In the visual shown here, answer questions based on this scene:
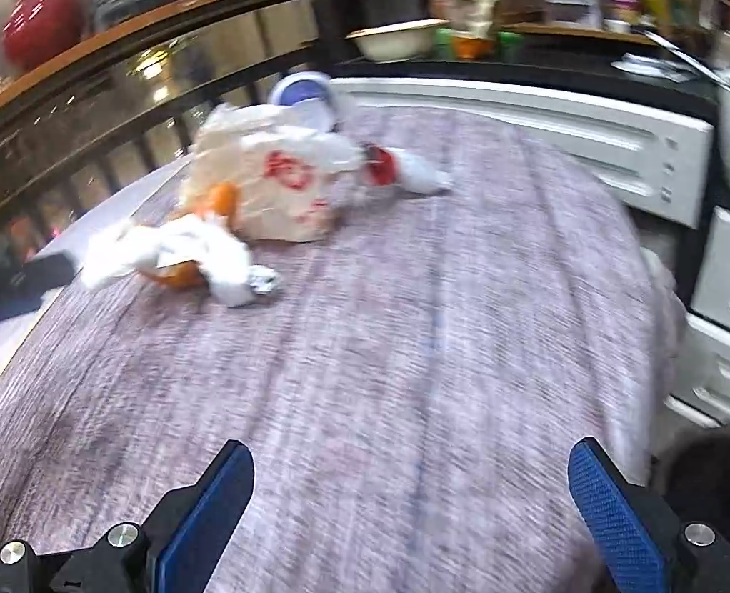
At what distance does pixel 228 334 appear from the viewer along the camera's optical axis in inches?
10.35

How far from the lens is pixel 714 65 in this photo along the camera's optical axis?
0.354m

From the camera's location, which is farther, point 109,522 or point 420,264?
point 420,264

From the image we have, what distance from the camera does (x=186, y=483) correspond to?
0.182m

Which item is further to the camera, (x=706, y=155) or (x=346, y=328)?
(x=706, y=155)

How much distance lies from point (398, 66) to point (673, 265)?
0.593 metres

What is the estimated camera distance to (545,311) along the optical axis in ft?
0.700

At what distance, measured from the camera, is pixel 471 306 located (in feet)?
0.753

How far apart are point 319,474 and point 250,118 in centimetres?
22.8

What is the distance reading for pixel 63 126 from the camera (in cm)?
108.3

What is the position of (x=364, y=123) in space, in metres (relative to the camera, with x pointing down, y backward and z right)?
(-0.230, -0.553, -0.004)

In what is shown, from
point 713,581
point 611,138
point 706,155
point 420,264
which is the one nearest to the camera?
point 713,581

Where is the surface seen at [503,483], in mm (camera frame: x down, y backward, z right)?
(70, -148, 51)

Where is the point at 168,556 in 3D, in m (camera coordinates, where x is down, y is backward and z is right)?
(0.047, -0.066, -0.038)

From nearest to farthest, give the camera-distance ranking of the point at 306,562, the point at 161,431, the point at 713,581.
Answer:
the point at 713,581
the point at 306,562
the point at 161,431

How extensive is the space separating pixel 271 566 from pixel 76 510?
12.9 centimetres

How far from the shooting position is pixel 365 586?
13.0cm

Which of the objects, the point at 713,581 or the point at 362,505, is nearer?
the point at 713,581

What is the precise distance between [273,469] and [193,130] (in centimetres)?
143.9

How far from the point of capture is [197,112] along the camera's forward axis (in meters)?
1.320

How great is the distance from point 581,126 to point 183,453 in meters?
0.586

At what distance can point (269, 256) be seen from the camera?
32.4cm

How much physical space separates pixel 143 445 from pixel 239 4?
96.1cm
